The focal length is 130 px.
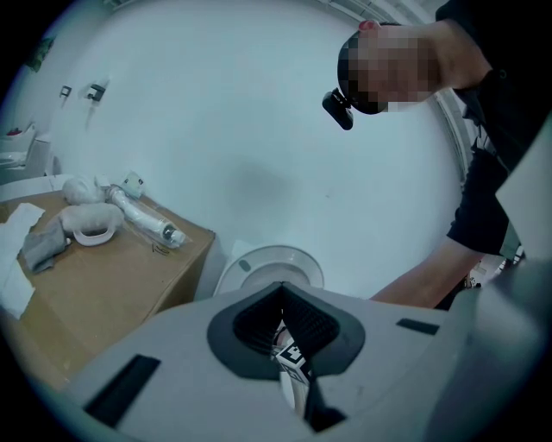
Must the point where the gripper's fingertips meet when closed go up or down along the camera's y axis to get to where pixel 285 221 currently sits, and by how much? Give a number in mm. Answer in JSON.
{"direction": "up", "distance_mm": 43}

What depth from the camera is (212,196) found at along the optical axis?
1.696 feet

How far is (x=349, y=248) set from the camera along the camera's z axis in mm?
684

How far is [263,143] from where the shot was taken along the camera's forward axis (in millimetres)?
498

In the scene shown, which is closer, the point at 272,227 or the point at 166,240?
the point at 166,240

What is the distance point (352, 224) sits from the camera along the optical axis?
25.61 inches

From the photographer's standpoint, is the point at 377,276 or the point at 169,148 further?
the point at 377,276

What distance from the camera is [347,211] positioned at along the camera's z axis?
0.63 meters

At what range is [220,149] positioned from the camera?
47.8 centimetres

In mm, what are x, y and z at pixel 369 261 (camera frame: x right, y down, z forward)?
(607, 279, 740)

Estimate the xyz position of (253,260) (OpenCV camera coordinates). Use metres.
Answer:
(-0.070, 0.116, 0.354)

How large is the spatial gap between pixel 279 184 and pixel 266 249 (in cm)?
30.1

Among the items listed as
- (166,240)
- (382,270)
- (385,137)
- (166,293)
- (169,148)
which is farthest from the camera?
(382,270)

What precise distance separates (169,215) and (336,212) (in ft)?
2.54

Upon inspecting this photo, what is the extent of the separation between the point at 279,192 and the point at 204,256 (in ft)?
1.42

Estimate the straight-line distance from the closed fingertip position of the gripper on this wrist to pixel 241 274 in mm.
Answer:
285

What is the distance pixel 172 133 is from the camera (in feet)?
1.38

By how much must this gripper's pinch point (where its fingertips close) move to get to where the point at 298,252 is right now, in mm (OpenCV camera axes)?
(55, 48, 275)

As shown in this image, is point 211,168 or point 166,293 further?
point 211,168

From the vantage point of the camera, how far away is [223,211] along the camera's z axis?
1.768 ft

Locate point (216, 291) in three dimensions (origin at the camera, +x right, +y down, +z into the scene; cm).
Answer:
(-18.3, 21.7, 34.1)

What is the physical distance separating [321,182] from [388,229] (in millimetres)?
594

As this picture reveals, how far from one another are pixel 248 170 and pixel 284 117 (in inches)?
11.08

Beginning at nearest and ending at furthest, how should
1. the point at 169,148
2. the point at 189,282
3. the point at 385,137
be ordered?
the point at 189,282 < the point at 169,148 < the point at 385,137

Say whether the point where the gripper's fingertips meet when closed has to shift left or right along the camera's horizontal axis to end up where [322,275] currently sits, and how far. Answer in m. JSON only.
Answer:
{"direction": "right", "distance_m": 0.142}

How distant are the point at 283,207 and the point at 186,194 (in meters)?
0.43

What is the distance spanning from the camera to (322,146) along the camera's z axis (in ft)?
1.75
